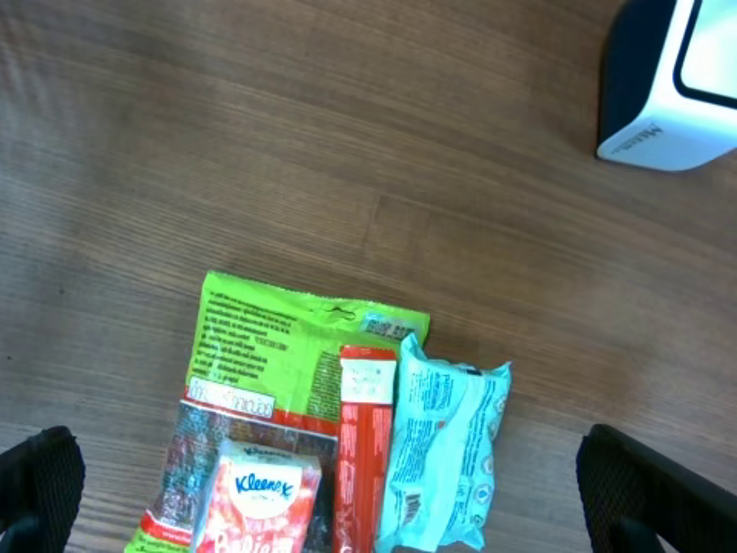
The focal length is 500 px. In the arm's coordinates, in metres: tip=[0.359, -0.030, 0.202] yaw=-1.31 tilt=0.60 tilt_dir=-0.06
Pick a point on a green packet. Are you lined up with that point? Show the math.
Green packet: pixel (275, 331)
Where the gripper would land if it went straight down: (258, 373)
Error right in the image ≈ 0.010 m
Error up in the image ≈ 0.024 m
Image right, in the arm's axes = (cos(yaw), sin(yaw)) = (cos(-1.31), sin(-1.31)) = (0.258, -0.966)
Image up, in the arm's axes = (-sin(yaw), cos(yaw)) = (0.966, 0.258)
Move = error right × image right + error up × image up = 0.010 × (0.258, -0.966) + 0.024 × (0.966, 0.258) = (0.026, -0.003) m
New position = tip + move = (0.359, -0.030) + (0.026, -0.003) = (0.385, -0.033) m
Distance to move = √(0.026² + (-0.003)²) = 0.026 m
Lined up (within 0.02 m)? 0.026 ≥ 0.02, so no
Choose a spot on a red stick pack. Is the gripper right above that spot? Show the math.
Red stick pack: pixel (364, 421)
Where the gripper would land if it went straight down: (258, 373)
Error right in the image ≈ 0.060 m
Error up in the image ≈ -0.026 m
Image right, in the arm's axes = (cos(yaw), sin(yaw)) = (cos(-1.31), sin(-1.31)) = (0.258, -0.966)
Image up, in the arm's axes = (-sin(yaw), cos(yaw)) = (0.966, 0.258)
Move = error right × image right + error up × image up = 0.060 × (0.258, -0.966) + (-0.026) × (0.966, 0.258) = (-0.010, -0.065) m
New position = tip + move = (0.359, -0.030) + (-0.010, -0.065) = (0.349, -0.095) m
Distance to move = √((-0.010)² + (-0.065)²) = 0.066 m
Lined up (within 0.02 m)? 0.066 ≥ 0.02, so no
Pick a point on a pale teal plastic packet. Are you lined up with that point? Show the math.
Pale teal plastic packet: pixel (449, 394)
Where the gripper would land if it went straight down: (258, 373)
Error right in the image ≈ 0.109 m
Error up in the image ≈ -0.011 m
Image right, in the arm's axes = (cos(yaw), sin(yaw)) = (cos(-1.31), sin(-1.31)) = (0.258, -0.966)
Image up, in the arm's axes = (-sin(yaw), cos(yaw)) = (0.966, 0.258)
Move = error right × image right + error up × image up = 0.109 × (0.258, -0.966) + (-0.011) × (0.966, 0.258) = (0.017, -0.108) m
New position = tip + move = (0.359, -0.030) + (0.017, -0.108) = (0.376, -0.138) m
Distance to move = √(0.017² + (-0.108)²) = 0.109 m
Lined up (within 0.02 m)? 0.109 ≥ 0.02, so no
